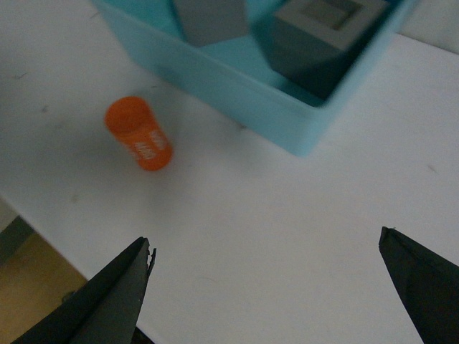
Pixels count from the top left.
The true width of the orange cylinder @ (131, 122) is 3.8 cm.
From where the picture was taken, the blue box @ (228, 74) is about 25.2 cm away.
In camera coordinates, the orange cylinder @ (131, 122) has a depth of 27.2 cm.
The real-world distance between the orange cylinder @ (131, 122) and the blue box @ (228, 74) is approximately 10.2 cm.
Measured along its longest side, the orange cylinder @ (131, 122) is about 8.7 cm.
